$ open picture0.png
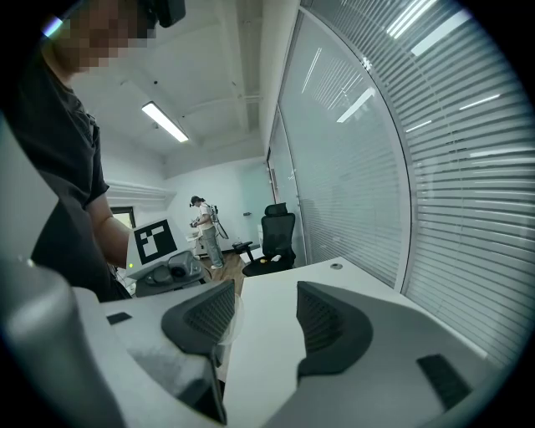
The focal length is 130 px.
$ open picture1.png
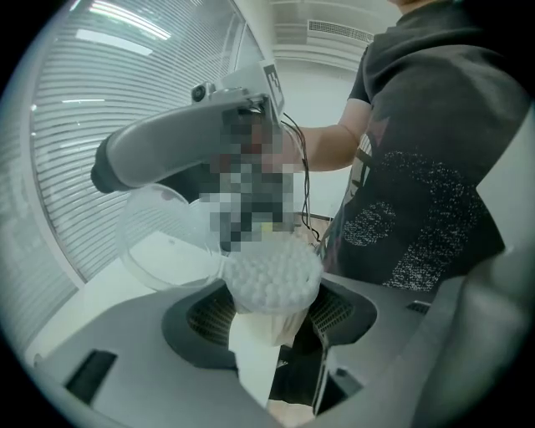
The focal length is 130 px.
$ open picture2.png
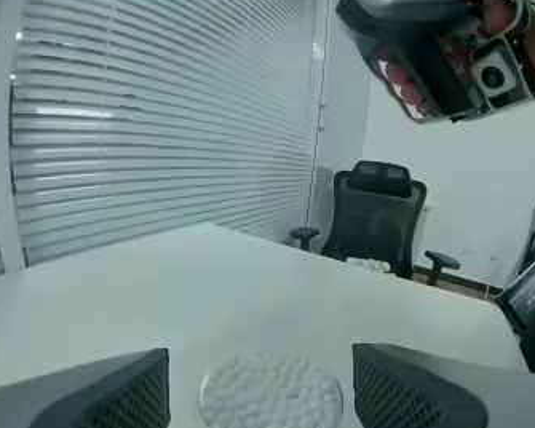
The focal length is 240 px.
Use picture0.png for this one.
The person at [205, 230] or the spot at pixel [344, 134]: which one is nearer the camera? The spot at pixel [344, 134]
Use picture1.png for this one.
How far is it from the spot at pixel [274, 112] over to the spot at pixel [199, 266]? About 1.4 feet
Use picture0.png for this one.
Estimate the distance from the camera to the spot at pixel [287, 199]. About 5.8 feet
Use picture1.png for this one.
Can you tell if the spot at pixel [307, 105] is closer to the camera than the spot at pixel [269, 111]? No
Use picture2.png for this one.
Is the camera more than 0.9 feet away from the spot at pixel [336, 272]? Yes
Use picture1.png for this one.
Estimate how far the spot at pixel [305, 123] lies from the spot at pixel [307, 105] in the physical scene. About 1.1 feet
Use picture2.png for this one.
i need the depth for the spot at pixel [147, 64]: About 1.3 feet
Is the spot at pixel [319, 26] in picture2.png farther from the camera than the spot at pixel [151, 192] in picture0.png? No
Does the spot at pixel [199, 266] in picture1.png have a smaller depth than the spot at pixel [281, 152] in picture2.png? Yes
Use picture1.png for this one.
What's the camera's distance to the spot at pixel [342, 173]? About 6.3 feet
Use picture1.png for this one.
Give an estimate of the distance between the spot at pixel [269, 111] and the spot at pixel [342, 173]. About 7.6 feet
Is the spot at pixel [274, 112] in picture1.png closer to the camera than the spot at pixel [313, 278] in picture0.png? Yes
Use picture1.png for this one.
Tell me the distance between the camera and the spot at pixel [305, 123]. About 5.6 feet
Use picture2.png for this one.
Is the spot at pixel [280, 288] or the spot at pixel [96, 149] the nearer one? The spot at pixel [280, 288]
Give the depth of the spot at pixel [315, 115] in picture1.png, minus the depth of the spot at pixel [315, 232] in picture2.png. 2.1 feet
